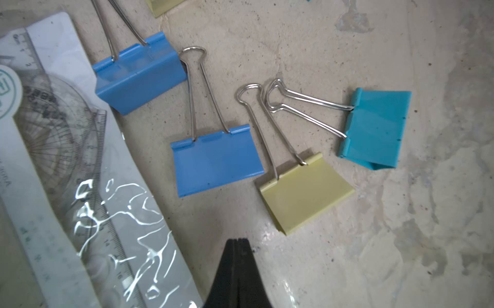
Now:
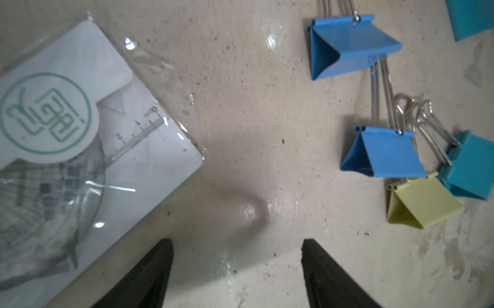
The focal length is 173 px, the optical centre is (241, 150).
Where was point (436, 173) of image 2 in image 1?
[324, 153]
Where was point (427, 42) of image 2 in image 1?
[266, 19]
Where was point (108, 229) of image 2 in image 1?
out of view
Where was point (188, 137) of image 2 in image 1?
out of view
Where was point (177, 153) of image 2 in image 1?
out of view
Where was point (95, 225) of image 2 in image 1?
out of view
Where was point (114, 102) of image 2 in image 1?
out of view
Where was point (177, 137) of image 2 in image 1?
out of view
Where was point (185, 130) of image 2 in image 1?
out of view
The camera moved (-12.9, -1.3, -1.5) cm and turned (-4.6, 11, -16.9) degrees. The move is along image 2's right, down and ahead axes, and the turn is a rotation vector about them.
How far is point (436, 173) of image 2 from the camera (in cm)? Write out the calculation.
Same point in image 1: (324, 153)
Lens distortion: small
Corrected for the turn = (324, 153) rotated by (4.6, -11, 16.9) degrees = (284, 157)
Parallax in x = 284 − 436 = -152 px
Pixels from centre = 284 − 241 = 43 px
Depth = (focal length × move right − pixels from centre × move ahead) ÷ parallax = (173 × (-12.9) − 43 × (-1.5)) ÷ (-152) = (-2231.7 − (-64.5)) ÷ (-152) = -2167.2 ÷ (-152) = 14.3 cm
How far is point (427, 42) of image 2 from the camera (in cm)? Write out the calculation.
Same point in image 1: (266, 19)
Lens distortion: small, but non-square pixels can throw off triangulation
Depth by eye ≈ 13.9 cm
